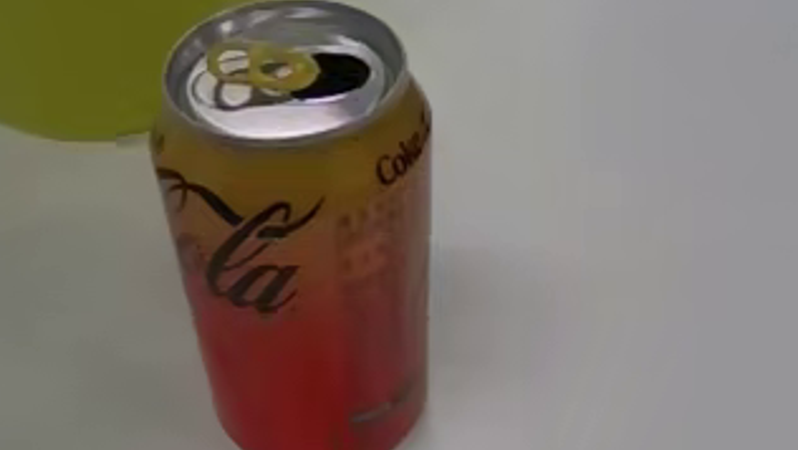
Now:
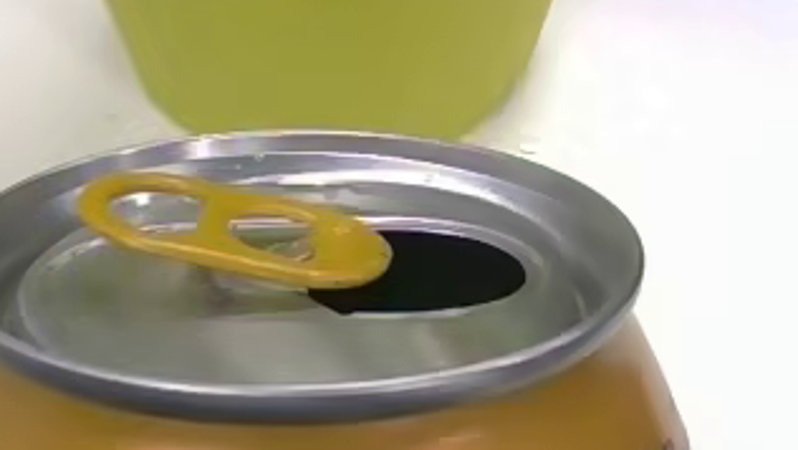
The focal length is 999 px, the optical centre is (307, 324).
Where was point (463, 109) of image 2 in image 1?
hidden
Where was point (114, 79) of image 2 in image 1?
out of view
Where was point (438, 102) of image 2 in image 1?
hidden
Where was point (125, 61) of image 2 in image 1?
out of view
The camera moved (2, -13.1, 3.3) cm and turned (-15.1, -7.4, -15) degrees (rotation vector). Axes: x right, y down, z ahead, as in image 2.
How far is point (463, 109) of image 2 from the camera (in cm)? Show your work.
Same point in image 1: hidden, so can't triangulate
Depth by eye ≈ 31.9 cm
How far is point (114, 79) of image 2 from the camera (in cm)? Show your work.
Same point in image 1: out of view, so can't triangulate
Depth by eye ≈ 36.1 cm
